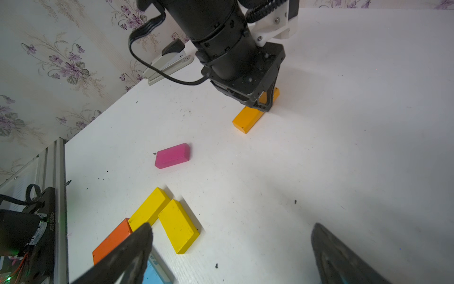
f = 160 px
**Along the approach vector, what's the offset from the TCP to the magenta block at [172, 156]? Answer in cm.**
About 17.3 cm along the axis.

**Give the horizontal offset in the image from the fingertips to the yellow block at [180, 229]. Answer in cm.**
Just about 6.2 cm left.

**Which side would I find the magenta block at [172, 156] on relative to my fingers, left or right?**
The answer is left.

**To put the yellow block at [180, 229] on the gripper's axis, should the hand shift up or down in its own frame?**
Shift down.

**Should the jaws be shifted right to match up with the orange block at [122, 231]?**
no

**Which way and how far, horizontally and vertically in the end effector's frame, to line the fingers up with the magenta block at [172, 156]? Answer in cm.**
Move 9.8 cm left and 5.8 cm down.

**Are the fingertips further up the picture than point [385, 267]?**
Yes.

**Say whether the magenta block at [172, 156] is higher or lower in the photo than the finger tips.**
The magenta block at [172, 156] is higher in the photo.

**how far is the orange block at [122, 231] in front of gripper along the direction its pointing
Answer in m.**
Estimated 0.089 m.

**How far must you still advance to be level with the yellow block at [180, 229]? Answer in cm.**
Around 7.3 cm forward.

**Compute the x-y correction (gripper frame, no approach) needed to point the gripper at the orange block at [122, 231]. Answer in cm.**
You'd move 15.6 cm left and 12.6 cm down.

